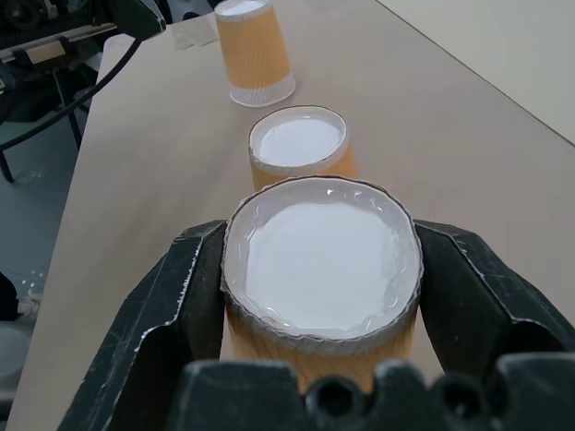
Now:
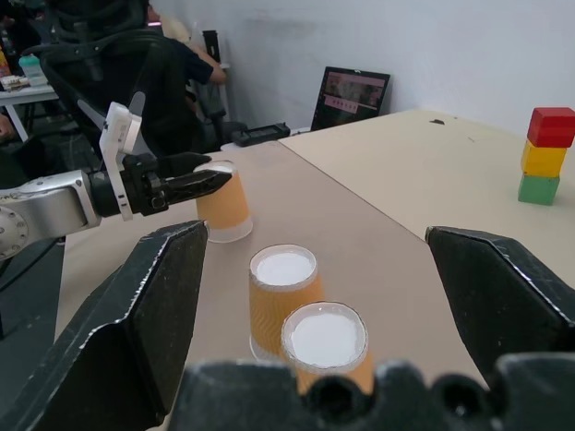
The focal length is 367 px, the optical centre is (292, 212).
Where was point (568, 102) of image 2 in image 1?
out of view
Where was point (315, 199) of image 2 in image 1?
[382, 53]
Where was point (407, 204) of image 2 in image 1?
[516, 59]
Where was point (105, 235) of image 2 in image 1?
[129, 96]
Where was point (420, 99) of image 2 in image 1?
out of view
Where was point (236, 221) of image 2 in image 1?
[271, 78]
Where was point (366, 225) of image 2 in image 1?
[448, 89]
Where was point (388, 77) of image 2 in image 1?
out of view
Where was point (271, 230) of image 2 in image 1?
[317, 92]
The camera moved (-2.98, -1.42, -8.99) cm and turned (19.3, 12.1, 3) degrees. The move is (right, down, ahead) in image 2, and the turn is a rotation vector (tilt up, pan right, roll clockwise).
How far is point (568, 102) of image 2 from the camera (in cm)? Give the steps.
In image 1: out of view, so can't triangulate
Depth by eye ~ 59.2 cm
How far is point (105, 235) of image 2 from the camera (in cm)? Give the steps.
In image 1: (129, 96)
Lens distortion: small
Corrected for the turn = (129, 96) rotated by (-19.3, -12.1, -3) degrees = (32, 229)
Disparity in x = 32 - 105 = -73 px
Pixels from centre = 32 - 292 = -260 px
Depth = (focal length * move right - pixels from centre * move ahead) / disparity = (367 * (-2.98) - (-260) * (-8.99)) / (-73) = (-1093.66 - 2337.4) / (-73) = -3431.06 / (-73) = 47.0 cm
